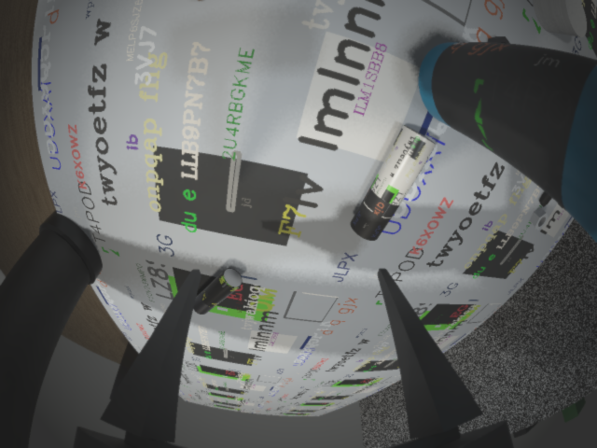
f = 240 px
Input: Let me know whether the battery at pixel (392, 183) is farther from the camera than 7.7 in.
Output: no
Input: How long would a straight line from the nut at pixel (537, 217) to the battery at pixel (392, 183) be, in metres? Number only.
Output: 0.186
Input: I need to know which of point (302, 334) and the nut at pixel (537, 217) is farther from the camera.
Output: point (302, 334)
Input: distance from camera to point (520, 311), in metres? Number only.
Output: 0.352
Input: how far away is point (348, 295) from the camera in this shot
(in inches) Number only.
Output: 8.3
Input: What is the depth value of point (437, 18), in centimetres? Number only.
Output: 7.7
